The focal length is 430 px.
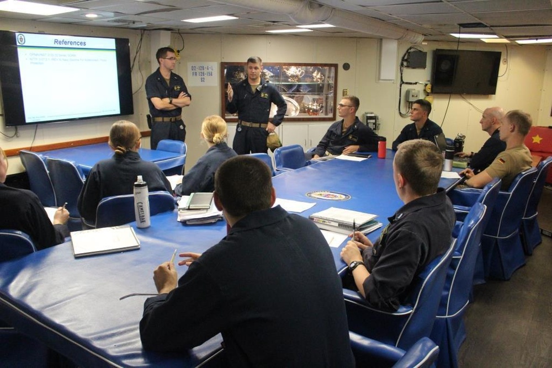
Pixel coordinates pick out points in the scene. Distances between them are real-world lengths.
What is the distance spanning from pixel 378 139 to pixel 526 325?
2578mm

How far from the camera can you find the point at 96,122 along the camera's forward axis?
5637mm

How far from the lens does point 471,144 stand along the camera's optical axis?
27.2 feet

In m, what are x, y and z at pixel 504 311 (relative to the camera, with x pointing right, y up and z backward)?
(1.67, -0.94, -3.13)

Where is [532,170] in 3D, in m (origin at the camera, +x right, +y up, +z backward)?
(2.06, 0.11, -3.42)

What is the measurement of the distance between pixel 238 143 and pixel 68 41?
237 centimetres

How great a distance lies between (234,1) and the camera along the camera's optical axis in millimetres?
3367

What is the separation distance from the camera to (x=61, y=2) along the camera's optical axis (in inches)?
143

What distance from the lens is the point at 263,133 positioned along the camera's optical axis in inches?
224

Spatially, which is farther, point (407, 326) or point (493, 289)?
point (493, 289)

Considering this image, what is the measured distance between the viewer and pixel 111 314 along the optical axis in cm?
144

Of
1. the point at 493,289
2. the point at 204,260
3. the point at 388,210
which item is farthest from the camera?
the point at 493,289

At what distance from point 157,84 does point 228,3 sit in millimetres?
2332

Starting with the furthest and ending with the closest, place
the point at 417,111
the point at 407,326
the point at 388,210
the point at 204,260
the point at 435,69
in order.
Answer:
the point at 435,69
the point at 417,111
the point at 388,210
the point at 407,326
the point at 204,260

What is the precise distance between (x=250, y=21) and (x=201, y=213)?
328 centimetres

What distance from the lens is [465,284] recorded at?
87.3 inches

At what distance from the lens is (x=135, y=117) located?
20.0ft

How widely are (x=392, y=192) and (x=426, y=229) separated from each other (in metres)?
1.43

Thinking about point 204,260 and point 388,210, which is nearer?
point 204,260

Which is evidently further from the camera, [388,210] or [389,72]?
[389,72]

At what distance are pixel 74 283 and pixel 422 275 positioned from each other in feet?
4.46

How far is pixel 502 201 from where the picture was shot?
3.44 meters

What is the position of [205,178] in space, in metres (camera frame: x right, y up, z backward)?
(-0.52, 0.04, -3.10)
